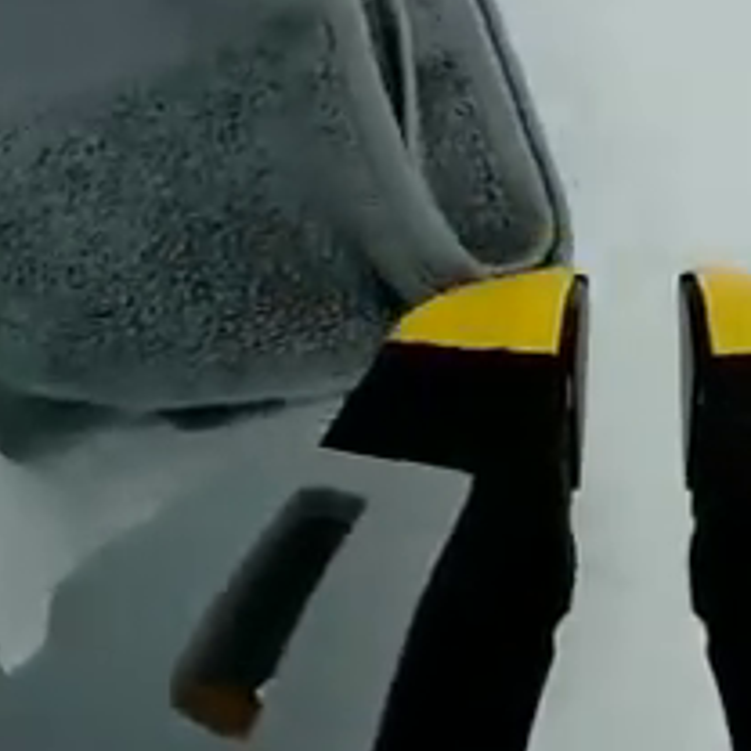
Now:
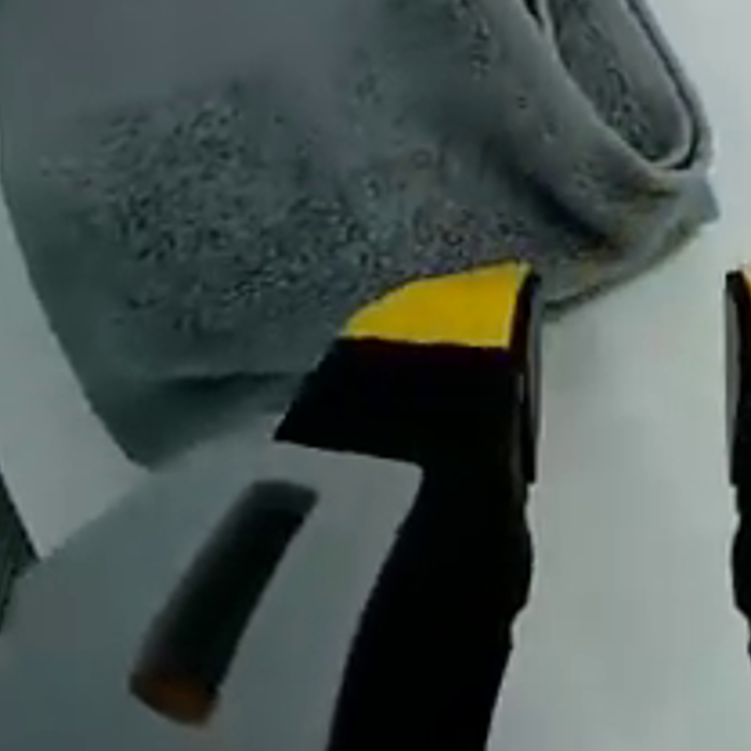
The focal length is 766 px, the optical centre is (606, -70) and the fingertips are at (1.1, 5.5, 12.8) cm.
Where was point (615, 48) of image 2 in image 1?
[486, 129]
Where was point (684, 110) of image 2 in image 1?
[547, 203]
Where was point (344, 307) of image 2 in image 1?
[198, 359]
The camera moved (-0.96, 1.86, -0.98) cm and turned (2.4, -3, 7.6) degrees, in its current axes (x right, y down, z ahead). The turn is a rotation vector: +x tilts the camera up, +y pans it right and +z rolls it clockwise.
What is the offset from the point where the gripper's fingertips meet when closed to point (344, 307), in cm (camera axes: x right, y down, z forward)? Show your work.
In image 1: (198, 359)
Lens distortion: too large to triangulate
Estimated depth ~ 13.3 cm
Right of the camera ~ -5.2 cm
Down from the camera ~ 7.5 cm
From the fingertips = (right, down, depth) - fingertips = (-5.2, 7.5, 13.3) - (1.1, 5.5, 12.8) = (-6.3, 2.0, 0.5) cm
Would closing now pinch that exact spot? no
